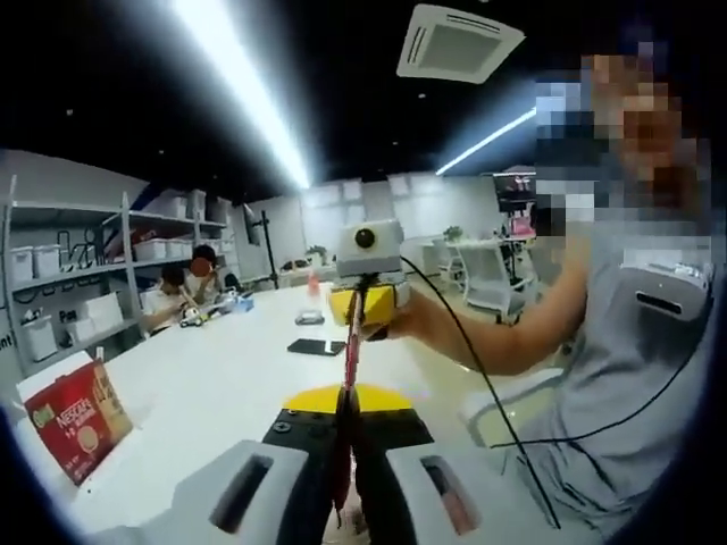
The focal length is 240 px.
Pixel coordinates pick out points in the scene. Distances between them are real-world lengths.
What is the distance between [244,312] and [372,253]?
116.3 cm

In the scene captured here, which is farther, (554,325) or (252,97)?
(252,97)

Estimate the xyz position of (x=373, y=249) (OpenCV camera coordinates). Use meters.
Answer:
(0.019, -0.029, 0.269)

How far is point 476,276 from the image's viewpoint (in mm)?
1867

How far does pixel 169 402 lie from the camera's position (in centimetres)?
37.4

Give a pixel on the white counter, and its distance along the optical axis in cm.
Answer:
(216, 380), 49.8 cm

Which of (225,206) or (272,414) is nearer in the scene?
(272,414)

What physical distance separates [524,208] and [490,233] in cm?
293.6

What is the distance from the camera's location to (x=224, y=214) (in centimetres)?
416.8

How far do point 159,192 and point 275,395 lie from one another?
3903mm

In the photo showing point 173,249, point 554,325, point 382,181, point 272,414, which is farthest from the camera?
point 382,181

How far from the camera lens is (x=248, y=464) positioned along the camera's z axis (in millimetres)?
44

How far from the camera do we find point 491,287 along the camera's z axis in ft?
5.695

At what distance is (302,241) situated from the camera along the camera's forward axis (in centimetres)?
510.2

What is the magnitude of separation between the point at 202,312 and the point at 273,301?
1.484 ft

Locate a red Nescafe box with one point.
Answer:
(77, 418)

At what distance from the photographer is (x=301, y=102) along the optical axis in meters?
2.074

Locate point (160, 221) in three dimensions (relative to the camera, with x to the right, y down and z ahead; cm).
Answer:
(-248.2, -67.3, 224.5)

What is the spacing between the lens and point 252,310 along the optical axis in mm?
1252
